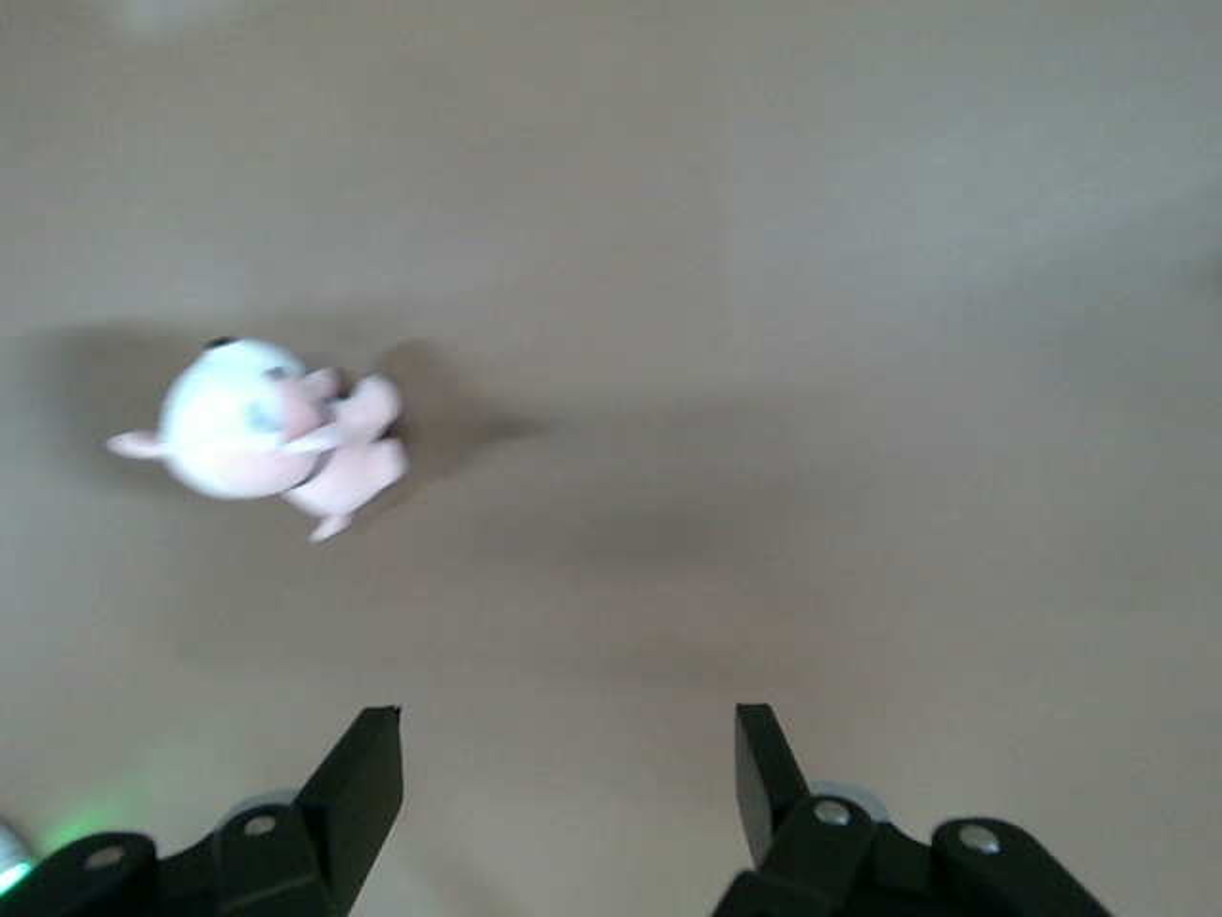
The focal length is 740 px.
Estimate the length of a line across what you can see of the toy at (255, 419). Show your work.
True size: about 18.8 cm
Edge pixels: (172, 384), (396, 480)
Size in the image = sqrt((396 - 172)^2 + (480 - 384)^2) = 244 px
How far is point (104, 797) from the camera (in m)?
0.860
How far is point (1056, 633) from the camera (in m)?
0.525
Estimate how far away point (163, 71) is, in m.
0.634
